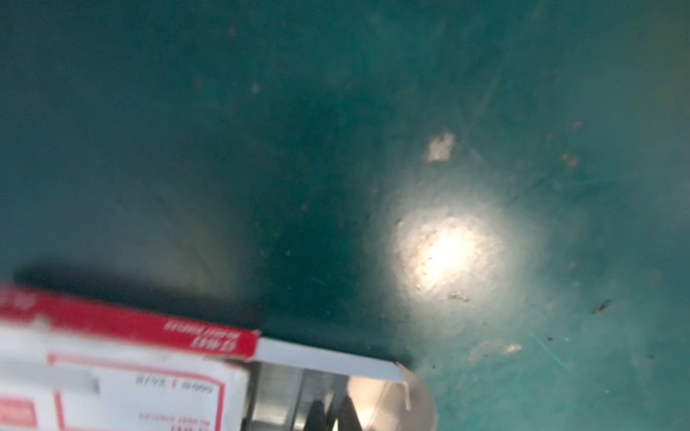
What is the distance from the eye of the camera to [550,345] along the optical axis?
0.285 feet

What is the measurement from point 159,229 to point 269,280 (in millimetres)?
30

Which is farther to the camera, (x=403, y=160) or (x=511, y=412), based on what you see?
(x=511, y=412)

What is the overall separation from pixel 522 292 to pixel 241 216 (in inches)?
3.10

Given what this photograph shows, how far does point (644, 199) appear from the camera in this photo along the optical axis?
0.240 feet

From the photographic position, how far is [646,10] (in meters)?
0.06

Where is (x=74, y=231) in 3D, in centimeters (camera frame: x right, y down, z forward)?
(-6.7, 0.4, 6.6)

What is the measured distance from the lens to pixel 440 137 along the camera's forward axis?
0.214 ft

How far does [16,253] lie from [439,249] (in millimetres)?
109

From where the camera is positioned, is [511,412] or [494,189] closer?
[494,189]

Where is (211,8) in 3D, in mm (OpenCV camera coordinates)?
(-25, -36, 55)

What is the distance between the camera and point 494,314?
8.2 cm

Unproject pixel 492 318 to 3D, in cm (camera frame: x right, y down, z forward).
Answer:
(4.3, 2.9, 8.3)

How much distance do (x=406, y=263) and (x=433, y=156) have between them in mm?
26

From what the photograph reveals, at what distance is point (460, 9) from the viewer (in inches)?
2.29

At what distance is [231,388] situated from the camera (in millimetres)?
67

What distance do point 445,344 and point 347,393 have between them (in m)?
0.03

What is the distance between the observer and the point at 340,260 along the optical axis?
0.07 meters

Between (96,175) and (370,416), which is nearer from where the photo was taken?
(96,175)

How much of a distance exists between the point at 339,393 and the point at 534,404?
0.230 feet

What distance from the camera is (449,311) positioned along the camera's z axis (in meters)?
0.08
